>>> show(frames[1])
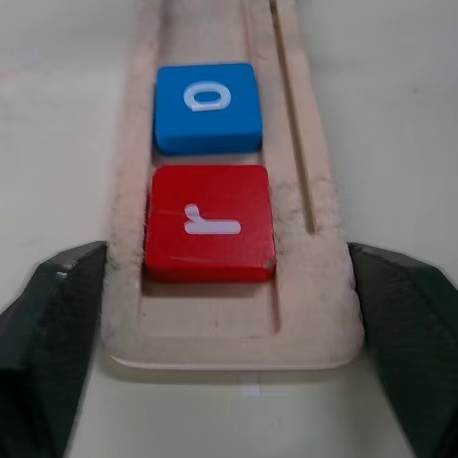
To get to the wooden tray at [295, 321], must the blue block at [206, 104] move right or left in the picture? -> right
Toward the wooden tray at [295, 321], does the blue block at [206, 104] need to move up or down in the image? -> down
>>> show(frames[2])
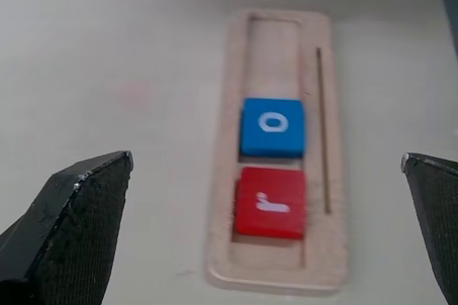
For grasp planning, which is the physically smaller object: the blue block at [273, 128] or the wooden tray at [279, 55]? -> blue block
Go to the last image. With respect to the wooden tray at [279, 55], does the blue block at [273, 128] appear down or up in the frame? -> down
